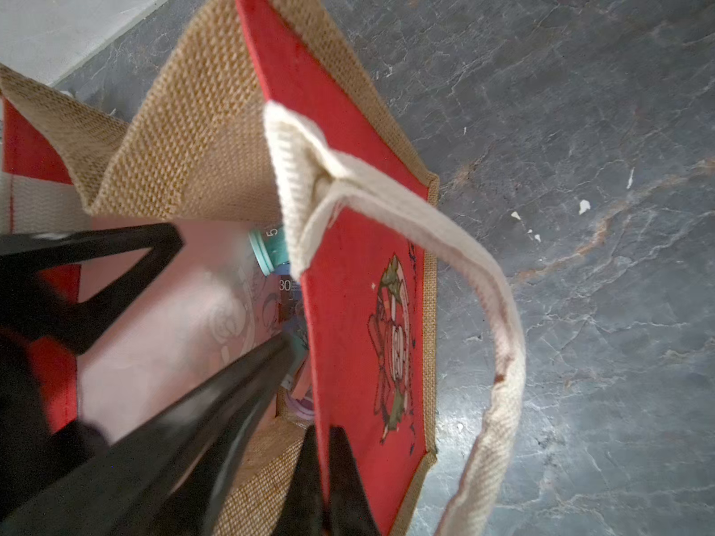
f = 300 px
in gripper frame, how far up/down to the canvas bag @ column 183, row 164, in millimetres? Go 72 mm up.
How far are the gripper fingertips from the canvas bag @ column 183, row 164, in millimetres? Around 97 mm to the canvas bag @ column 183, row 164.
